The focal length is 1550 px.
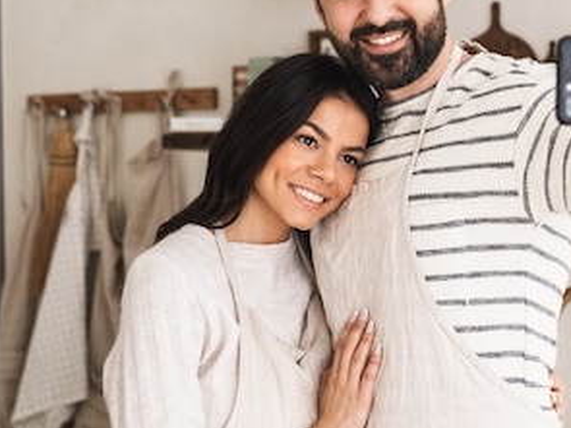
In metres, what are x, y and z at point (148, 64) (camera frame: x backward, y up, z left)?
(-4.05, 0.39, 0.36)

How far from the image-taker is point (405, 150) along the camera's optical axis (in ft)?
6.99

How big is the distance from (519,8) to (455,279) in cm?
150

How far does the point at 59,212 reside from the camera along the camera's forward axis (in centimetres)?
411

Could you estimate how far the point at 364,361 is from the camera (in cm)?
207

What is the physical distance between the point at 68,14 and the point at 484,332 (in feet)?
8.08

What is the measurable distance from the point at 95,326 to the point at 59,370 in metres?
0.14

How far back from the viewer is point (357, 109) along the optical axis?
85.3 inches

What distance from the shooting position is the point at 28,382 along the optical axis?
3947mm

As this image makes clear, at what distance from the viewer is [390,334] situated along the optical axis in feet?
6.81

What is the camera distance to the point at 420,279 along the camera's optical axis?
2035mm

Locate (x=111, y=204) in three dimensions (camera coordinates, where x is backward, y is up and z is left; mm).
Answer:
(-4048, 25, 451)

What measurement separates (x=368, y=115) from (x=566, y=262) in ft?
1.14

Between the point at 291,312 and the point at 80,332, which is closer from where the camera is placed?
the point at 291,312

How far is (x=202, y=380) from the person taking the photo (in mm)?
2137

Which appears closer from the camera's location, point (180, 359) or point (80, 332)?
point (180, 359)

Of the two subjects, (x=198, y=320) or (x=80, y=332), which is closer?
(x=198, y=320)

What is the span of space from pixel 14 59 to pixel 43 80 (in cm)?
12

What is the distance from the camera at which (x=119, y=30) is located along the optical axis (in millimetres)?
4111

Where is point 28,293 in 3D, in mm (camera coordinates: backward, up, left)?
(-4107, -209, 676)

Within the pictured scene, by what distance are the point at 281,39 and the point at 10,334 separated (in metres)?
1.07
